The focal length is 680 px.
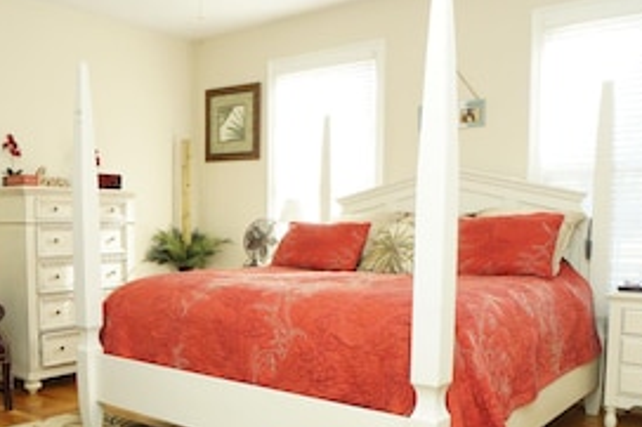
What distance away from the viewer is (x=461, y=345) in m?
2.38

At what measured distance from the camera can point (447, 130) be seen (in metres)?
2.21

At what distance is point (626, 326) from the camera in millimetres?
3643

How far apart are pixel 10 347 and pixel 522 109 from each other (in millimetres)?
3548

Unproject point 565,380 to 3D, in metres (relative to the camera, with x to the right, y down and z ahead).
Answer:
(1.18, 0.83, 3.37)

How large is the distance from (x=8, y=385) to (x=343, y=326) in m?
2.39

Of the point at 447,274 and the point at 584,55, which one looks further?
the point at 584,55

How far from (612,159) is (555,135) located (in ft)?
1.30

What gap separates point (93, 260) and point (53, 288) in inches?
50.9

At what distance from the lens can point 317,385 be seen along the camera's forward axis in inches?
96.9

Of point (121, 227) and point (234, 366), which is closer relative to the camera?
point (234, 366)

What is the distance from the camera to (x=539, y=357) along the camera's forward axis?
296cm

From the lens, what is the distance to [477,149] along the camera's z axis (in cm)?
453

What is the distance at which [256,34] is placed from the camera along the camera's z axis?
5.72m

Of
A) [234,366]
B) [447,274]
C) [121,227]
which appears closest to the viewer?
[447,274]

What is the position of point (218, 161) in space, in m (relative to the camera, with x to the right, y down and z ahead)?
(-0.90, -0.42, 5.91)

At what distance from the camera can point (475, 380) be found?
2.36 meters

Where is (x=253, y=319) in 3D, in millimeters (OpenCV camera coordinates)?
(-276, 435, 2696)

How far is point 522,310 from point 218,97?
372 centimetres

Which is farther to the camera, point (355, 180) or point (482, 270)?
point (355, 180)

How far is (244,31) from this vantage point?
228 inches

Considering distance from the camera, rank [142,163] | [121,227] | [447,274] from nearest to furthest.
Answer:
[447,274] → [121,227] → [142,163]

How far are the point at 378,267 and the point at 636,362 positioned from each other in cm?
142
